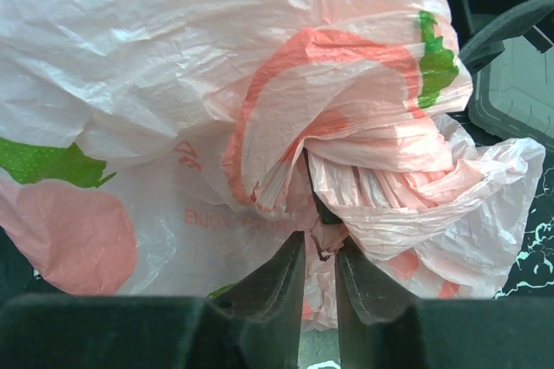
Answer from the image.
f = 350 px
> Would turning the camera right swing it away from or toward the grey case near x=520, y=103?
toward
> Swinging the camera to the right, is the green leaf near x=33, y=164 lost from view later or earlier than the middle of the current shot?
earlier
